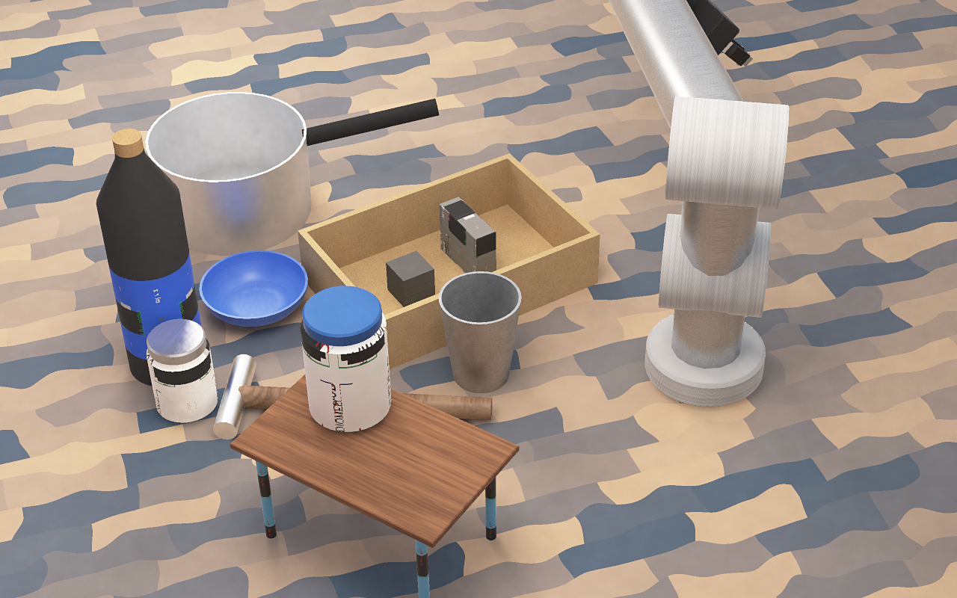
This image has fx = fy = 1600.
[request] Pick the farther one: the spot at pixel x=767, y=68 or the box at x=466, y=238.
[reply] The spot at pixel x=767, y=68
[request] Please compute the straight-line distance between the jar at x=345, y=359 and the box at x=466, y=238.
[reply] 45 centimetres
[request] Calculate the distance from the pot at x=244, y=150 to the bowl at x=253, y=288.
[reply] 26 centimetres
[request] What's the distance from my viewpoint to the pot at x=244, y=150?
[reply] 213 centimetres
[request] Would the spot at pixel x=446, y=486 be more than 290 centimetres from the camera in this shot? Reply YES or NO.
[reply] NO
